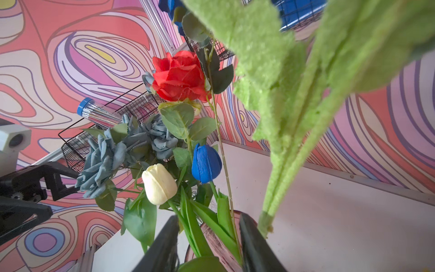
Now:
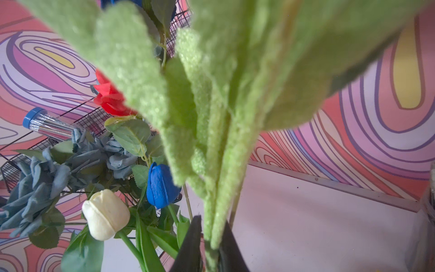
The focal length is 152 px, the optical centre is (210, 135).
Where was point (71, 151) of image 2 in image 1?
[125, 132]
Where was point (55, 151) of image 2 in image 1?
[113, 131]
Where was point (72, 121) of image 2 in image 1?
[113, 111]
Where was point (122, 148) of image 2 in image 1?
[164, 132]
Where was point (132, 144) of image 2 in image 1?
[177, 128]
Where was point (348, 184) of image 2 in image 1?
[390, 183]
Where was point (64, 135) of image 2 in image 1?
[108, 123]
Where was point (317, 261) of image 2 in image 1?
[351, 257]
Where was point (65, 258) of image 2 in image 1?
[127, 217]
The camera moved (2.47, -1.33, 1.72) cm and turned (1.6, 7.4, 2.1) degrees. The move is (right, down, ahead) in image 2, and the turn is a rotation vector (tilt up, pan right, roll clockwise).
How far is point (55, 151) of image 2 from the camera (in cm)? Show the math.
Match in image 1: (113, 131)
Lens distortion: small
With the camera's turn undone = (113, 131) rotated by (-1.6, -7.4, -2.1) degrees = (83, 139)
Disparity in x = 83 - 55 = 28 px
Pixels from centre = 83 - 210 = -127 px
Depth = (focal length * move right - pixels from centre * move ahead) / disparity = (152 * 2.47 - (-127) * 1.72) / 28 = (375.44 - (-218.44)) / 28 = 593.88 / 28 = 21.2 cm
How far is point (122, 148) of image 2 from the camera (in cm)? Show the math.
Match in image 1: (164, 132)
Lens distortion: small
With the camera's turn undone = (164, 132) rotated by (-1.6, -7.4, -2.1) degrees = (142, 138)
Disparity in x = 142 - 122 = 20 px
Pixels from centre = 142 - 210 = -68 px
Depth = (focal length * move right - pixels from centre * move ahead) / disparity = (152 * 2.47 - (-68) * 1.72) / 20 = (375.44 - (-116.96)) / 20 = 492.4 / 20 = 24.6 cm
